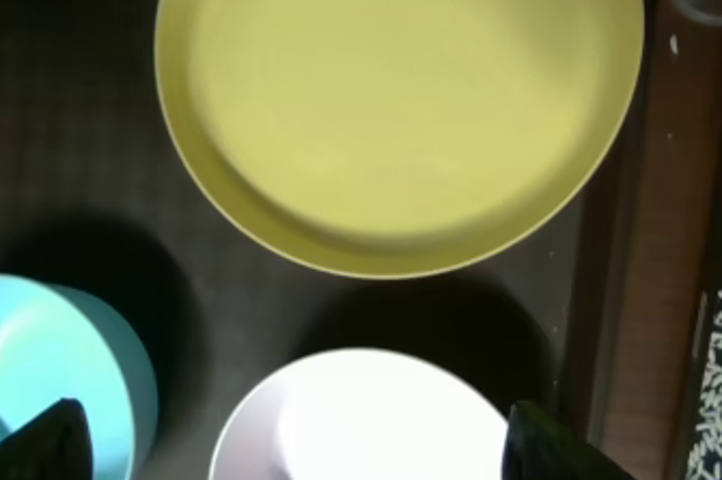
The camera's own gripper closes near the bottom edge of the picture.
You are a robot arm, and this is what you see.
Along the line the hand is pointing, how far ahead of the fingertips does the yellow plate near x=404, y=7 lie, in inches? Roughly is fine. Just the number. 9
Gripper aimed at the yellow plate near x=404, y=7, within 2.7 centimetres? No
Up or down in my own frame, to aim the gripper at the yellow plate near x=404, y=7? up
